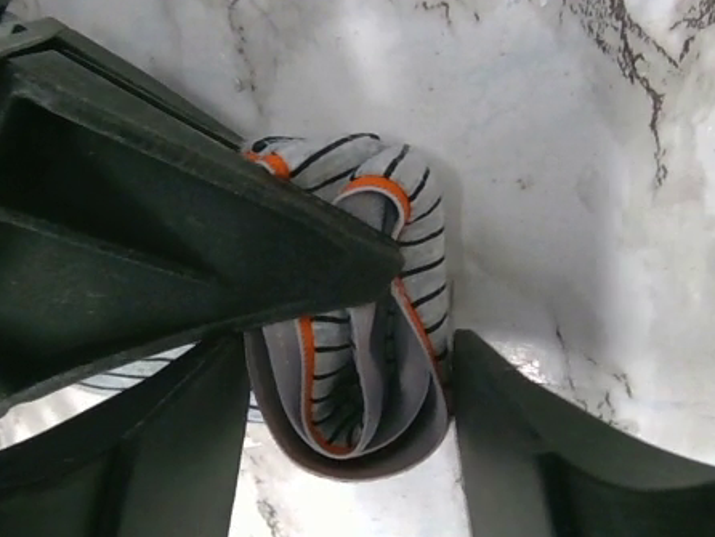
**is the point at (573, 401) behind the point at (645, 82) depth-wise**
Yes.

**How far does the point at (517, 358) lie from the point of view of this shot?**
15.7 cm.

**Which is the more distant of the point at (438, 137) and the point at (457, 385)?**
The point at (438, 137).

**does the point at (517, 456) sit closer to the lens than the point at (396, 366) does**
Yes.

**What is the Euclidean distance between the point at (517, 456) and the point at (396, 366)?**
6.7 cm.

